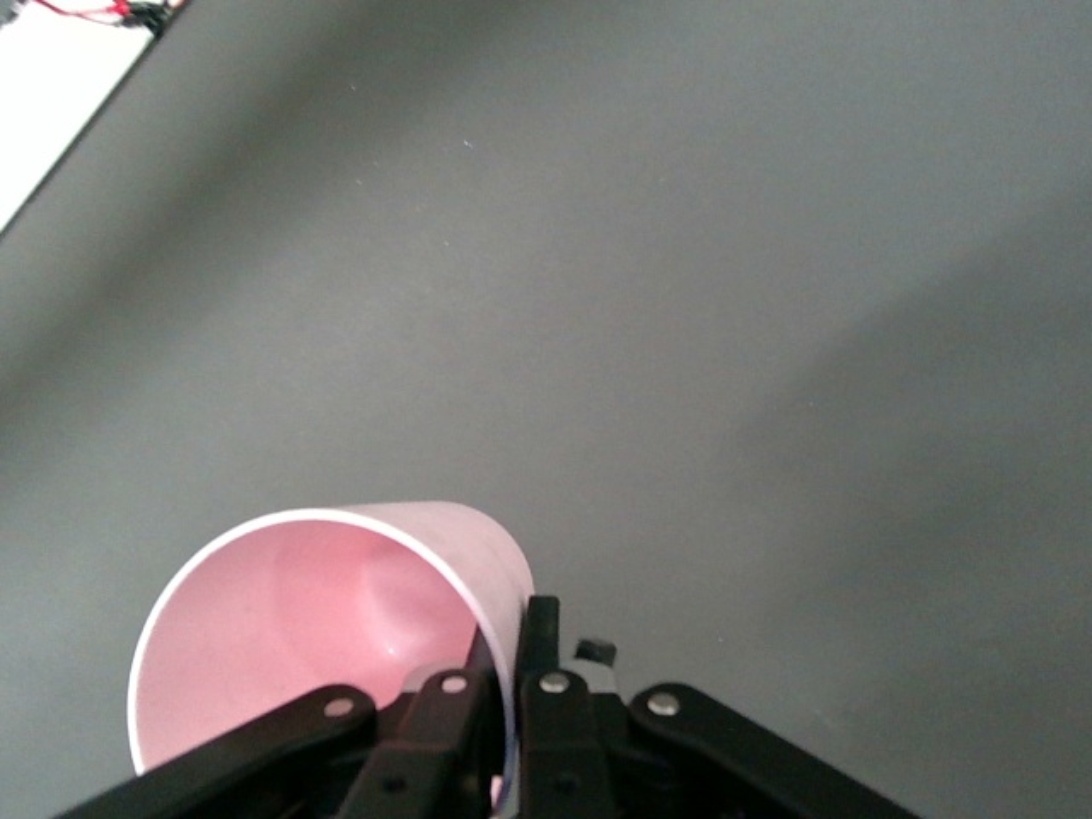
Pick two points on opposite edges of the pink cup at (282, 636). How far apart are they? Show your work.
True size ≈ 7.6 cm
Edges: (142, 633), (515, 642)
Apparent size = √((515 - 142)² + (642 - 633)²) = 373 px
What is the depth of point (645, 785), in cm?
10.7
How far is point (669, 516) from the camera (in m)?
0.583
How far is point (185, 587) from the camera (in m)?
0.140
